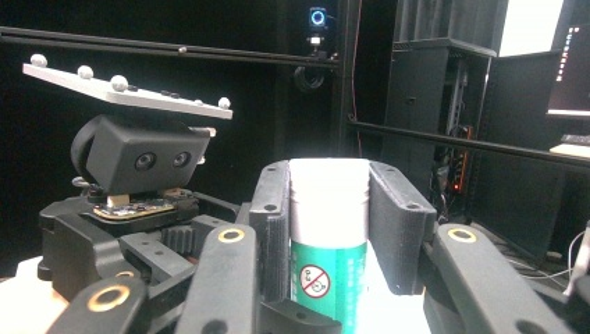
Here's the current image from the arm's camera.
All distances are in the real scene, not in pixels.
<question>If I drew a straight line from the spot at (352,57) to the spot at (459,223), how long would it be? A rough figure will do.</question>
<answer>That's roughly 142 centimeters.</answer>
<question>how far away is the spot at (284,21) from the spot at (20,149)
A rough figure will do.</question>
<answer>About 107 centimeters apart.</answer>
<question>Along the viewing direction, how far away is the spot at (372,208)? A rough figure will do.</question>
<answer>It's about 9 centimeters away.</answer>
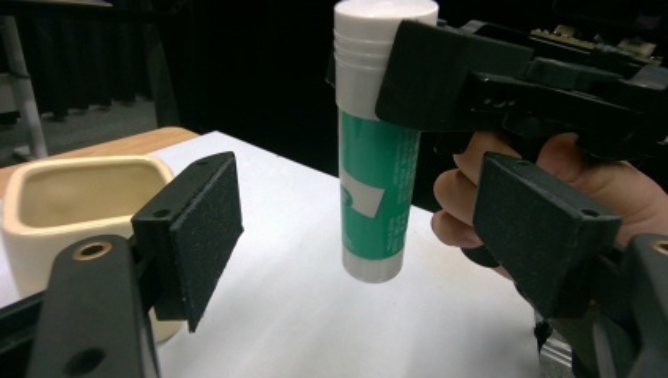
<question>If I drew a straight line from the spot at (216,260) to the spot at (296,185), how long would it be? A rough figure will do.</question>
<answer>That's roughly 38 centimeters.</answer>
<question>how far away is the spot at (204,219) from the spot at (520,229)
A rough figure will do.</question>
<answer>About 8 centimeters apart.</answer>
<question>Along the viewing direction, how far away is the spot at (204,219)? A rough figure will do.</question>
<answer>It's about 9 centimeters away.</answer>
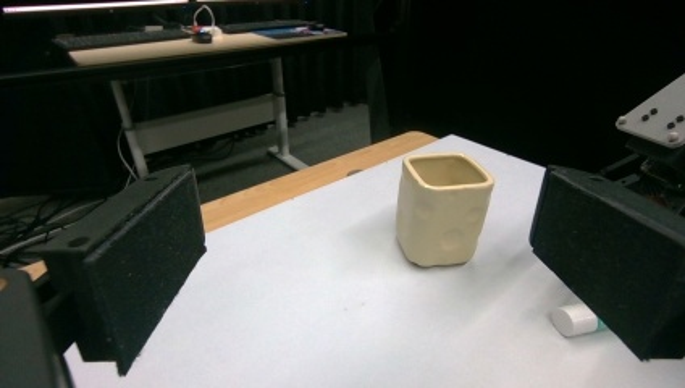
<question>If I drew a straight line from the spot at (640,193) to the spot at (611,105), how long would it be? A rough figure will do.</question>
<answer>That's roughly 74 centimeters.</answer>
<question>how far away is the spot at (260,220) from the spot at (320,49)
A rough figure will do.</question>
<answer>About 106 centimeters apart.</answer>
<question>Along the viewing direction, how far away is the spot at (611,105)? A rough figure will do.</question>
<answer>It's about 87 centimeters away.</answer>
